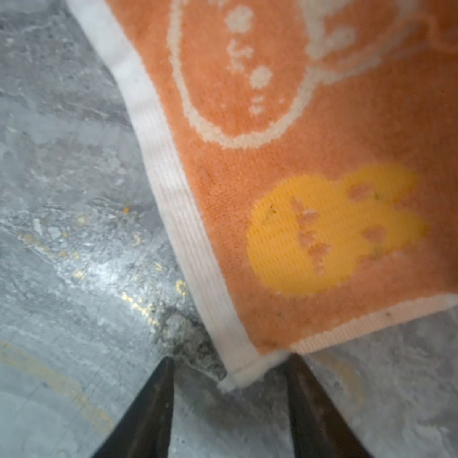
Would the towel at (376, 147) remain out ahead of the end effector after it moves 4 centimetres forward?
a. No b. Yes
a
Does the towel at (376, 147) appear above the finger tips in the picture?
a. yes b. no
a
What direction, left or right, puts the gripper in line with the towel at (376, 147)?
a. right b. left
a
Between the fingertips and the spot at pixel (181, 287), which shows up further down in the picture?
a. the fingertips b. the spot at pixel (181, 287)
a
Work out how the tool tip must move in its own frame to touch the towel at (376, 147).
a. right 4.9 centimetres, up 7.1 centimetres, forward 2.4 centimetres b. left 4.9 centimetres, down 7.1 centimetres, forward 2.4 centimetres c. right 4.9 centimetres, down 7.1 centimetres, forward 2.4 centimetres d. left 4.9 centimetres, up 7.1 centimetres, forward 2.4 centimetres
a
